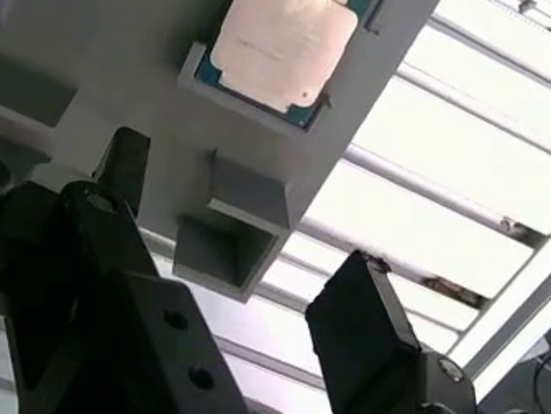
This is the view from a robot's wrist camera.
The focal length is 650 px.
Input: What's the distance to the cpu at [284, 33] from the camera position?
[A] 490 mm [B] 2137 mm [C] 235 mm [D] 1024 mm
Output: [C]
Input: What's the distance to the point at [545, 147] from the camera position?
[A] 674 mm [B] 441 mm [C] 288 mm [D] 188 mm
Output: [C]
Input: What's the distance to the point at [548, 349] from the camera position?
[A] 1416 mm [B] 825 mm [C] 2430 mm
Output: [A]
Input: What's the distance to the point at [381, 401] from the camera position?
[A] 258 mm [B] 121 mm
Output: [B]
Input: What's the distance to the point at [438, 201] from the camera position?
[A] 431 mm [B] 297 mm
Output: [B]
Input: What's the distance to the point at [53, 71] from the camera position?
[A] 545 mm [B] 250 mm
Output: [B]
